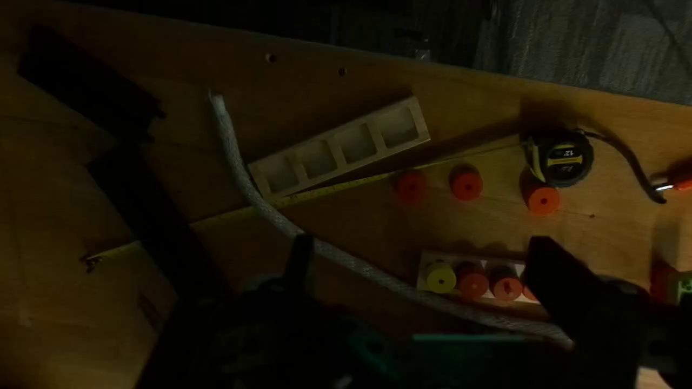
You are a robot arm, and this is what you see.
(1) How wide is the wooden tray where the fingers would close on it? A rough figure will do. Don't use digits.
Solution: Fifty-five millimetres
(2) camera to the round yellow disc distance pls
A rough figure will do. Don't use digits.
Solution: Four hundred ninety-two millimetres
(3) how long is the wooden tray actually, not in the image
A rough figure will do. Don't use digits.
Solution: Two hundred twelve millimetres
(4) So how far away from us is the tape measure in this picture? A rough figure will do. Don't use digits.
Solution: Four hundred twenty-nine millimetres
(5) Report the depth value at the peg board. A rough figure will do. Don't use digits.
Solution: Five hundred seven millimetres
